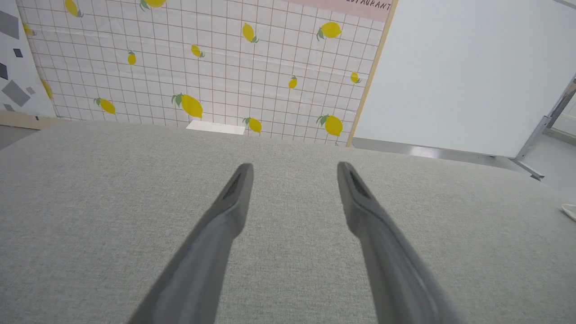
Along the camera's viewing axis, the spot at pixel (499, 115) is 1.151 metres out.
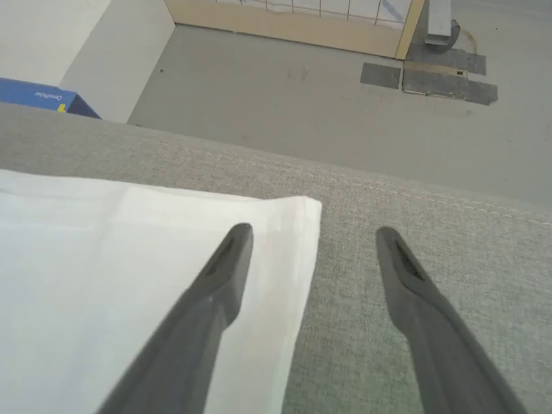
Along the camera's viewing axis, the spot at pixel (477, 257) is 0.123 metres out.
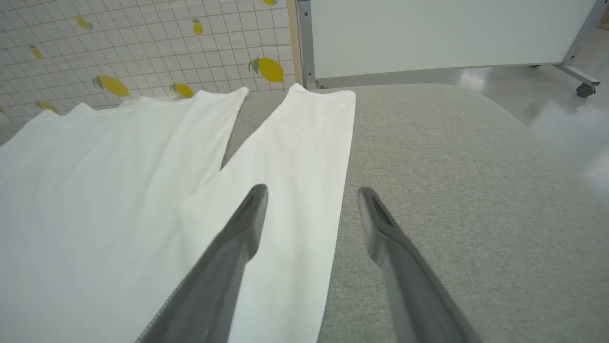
Along the camera's viewing axis, the spot at pixel (332, 173) is 0.220 metres out.
